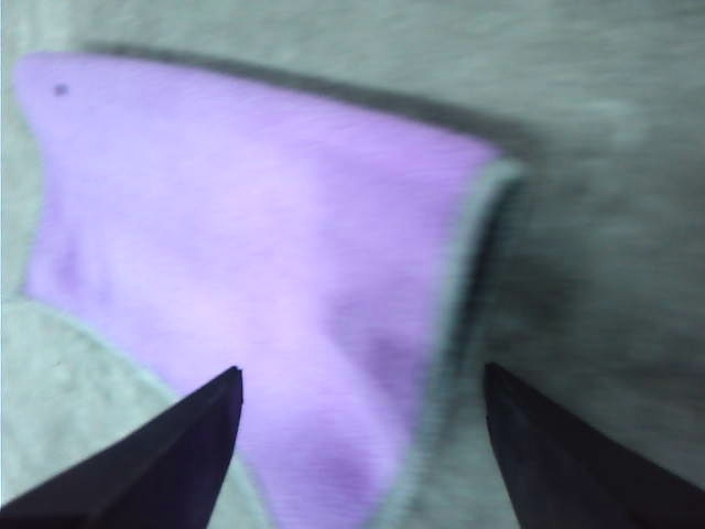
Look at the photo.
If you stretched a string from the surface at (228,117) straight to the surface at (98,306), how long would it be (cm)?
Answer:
Close to 11.6 cm.
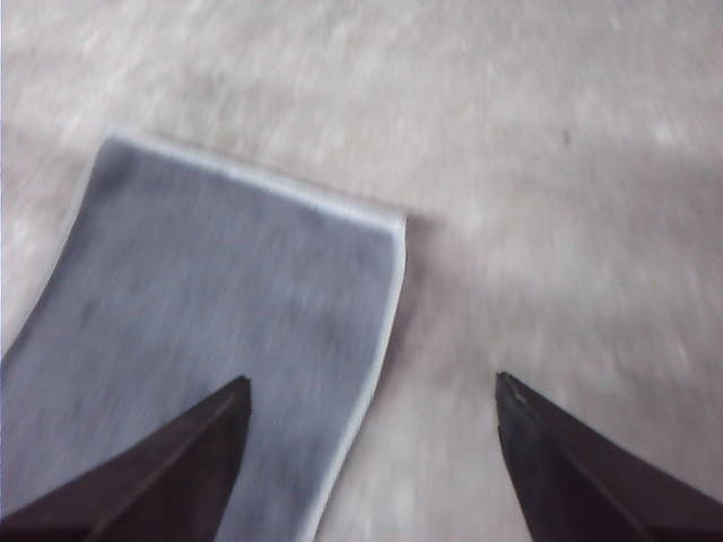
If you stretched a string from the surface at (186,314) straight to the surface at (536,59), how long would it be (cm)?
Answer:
Close to 21.9 cm.
